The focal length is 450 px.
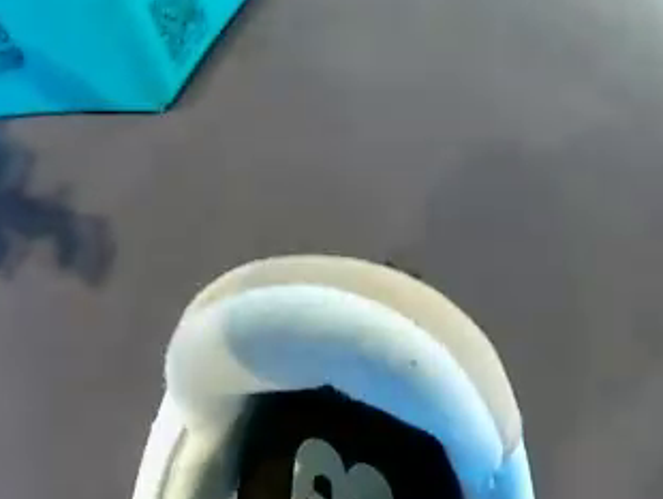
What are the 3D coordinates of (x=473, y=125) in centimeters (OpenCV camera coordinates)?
(6.7, -6.3, 20.8)

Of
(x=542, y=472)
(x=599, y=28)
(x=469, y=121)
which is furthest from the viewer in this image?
(x=599, y=28)

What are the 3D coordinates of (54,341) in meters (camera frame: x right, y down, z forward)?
(-0.129, 0.035, 0.178)

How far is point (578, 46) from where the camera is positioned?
237 mm

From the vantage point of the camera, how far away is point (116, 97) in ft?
0.729

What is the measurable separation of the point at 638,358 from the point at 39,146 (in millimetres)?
339

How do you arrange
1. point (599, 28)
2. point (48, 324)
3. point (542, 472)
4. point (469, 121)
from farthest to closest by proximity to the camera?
point (599, 28) > point (469, 121) > point (48, 324) > point (542, 472)

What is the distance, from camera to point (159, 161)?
0.703 ft

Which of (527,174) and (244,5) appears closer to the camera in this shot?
(527,174)

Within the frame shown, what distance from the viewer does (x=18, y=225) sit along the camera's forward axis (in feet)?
0.691

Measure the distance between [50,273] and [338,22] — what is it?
21.0 centimetres

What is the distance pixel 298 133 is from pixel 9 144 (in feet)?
0.662

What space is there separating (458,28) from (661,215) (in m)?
0.155

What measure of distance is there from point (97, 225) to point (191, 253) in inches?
2.29

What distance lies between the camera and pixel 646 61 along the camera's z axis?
23.5cm

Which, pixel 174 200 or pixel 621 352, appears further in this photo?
pixel 174 200

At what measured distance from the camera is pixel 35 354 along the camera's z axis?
0.177 meters

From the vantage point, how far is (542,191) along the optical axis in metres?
0.190

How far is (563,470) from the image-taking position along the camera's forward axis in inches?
5.46

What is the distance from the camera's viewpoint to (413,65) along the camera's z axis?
0.229m

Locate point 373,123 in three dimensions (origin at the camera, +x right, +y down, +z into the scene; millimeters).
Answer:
(19, -62, 212)

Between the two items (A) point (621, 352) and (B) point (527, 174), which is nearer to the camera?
(A) point (621, 352)

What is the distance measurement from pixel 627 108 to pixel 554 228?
111 mm
